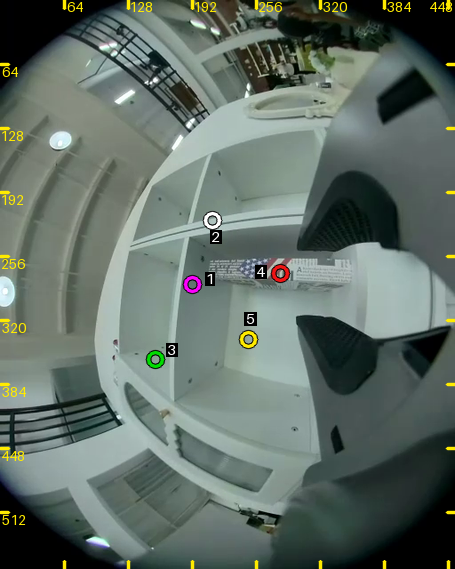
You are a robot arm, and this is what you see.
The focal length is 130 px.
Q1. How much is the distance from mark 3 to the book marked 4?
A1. 52.1 cm

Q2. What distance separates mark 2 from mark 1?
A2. 14.9 cm

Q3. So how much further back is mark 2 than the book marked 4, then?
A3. 4.8 cm

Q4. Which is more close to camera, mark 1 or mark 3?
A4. mark 1

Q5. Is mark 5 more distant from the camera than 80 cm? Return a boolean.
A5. false

